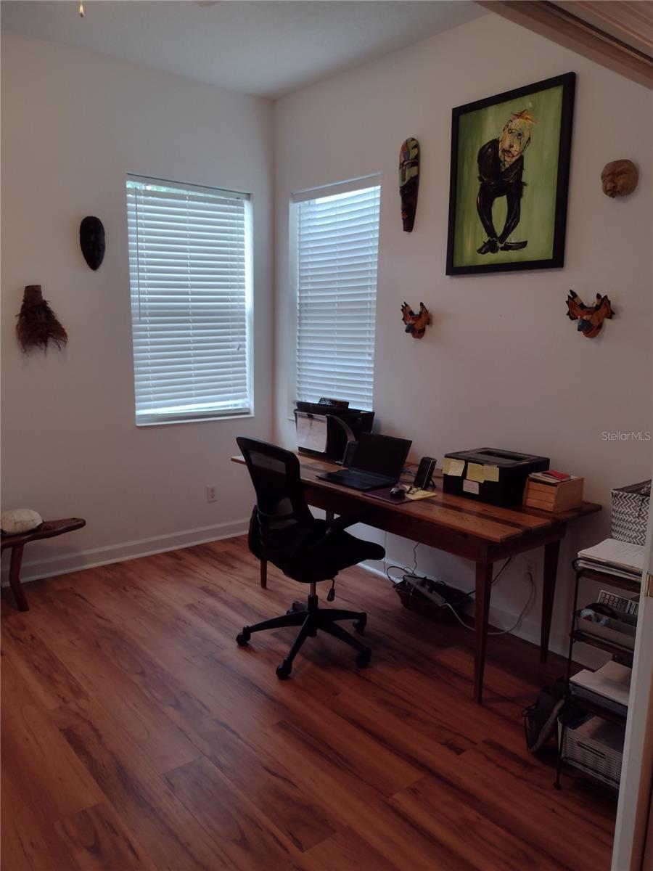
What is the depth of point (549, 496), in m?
2.949
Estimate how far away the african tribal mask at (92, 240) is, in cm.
403.0
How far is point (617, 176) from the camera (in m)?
2.768
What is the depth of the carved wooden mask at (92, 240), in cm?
403.0
